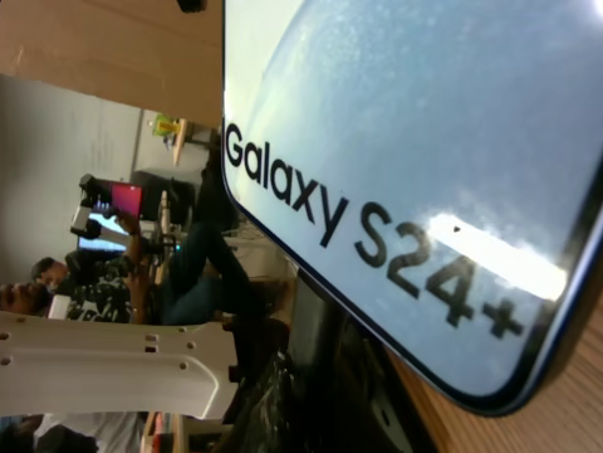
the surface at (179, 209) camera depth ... 357 cm
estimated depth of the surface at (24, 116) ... 355 cm
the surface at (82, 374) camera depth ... 28 cm
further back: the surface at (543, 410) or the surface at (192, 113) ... the surface at (192, 113)
